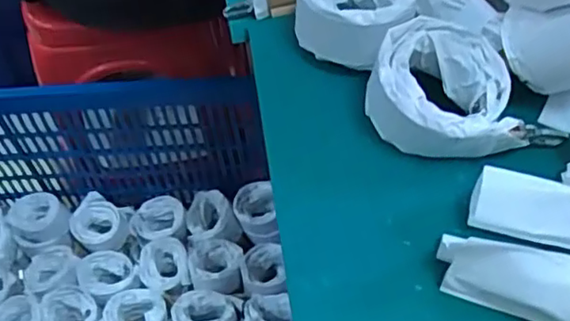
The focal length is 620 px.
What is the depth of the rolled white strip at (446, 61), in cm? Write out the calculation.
Endpoints: (366, 86), (511, 86)
Physical size ~ 10.4 cm
Size in pixels = 511 - 366 = 145 px
Distance = focal length * physical size / size in pixels = 620 * 10.4 / 145 = 44.5 cm
